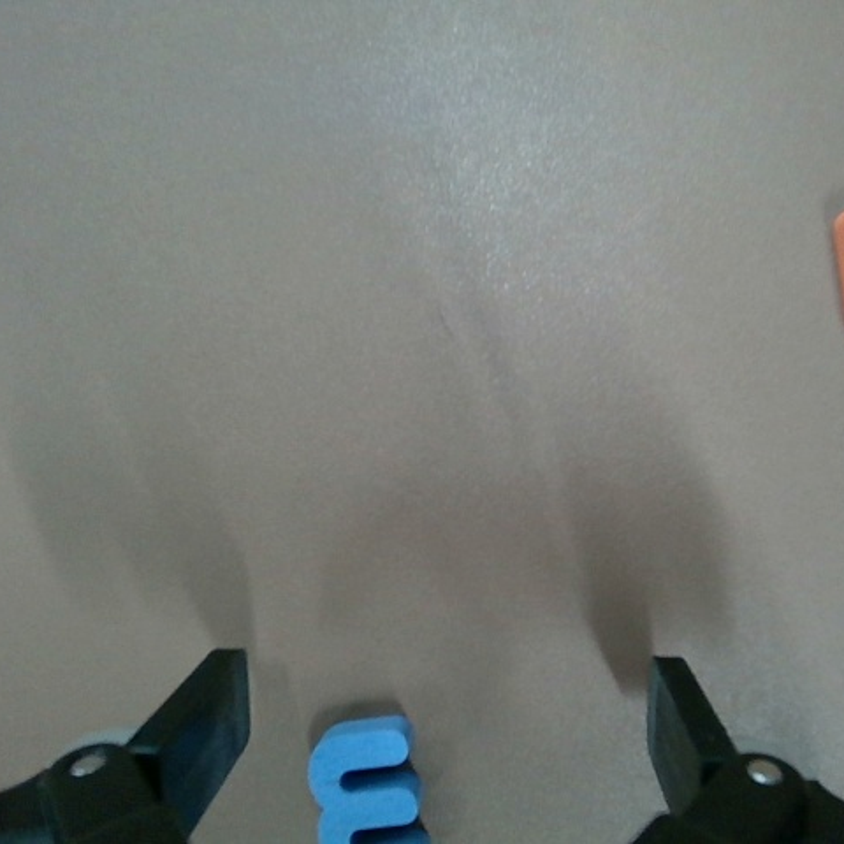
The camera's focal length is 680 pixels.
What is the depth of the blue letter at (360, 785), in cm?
15.1
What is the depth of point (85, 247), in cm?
16.0
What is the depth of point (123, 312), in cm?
16.0
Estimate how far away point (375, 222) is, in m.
0.155
